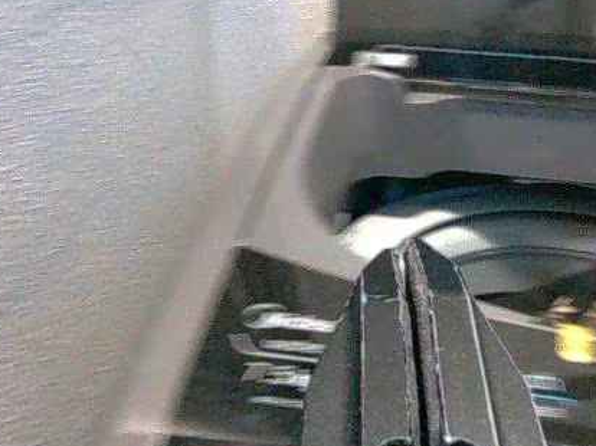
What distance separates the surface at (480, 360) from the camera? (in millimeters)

78 mm

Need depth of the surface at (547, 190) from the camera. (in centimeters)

49.9 cm

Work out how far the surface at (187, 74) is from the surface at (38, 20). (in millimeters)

244 mm

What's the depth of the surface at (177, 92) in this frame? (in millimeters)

553 mm

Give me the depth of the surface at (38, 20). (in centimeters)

33.2 cm

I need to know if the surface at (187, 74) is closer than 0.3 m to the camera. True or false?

false

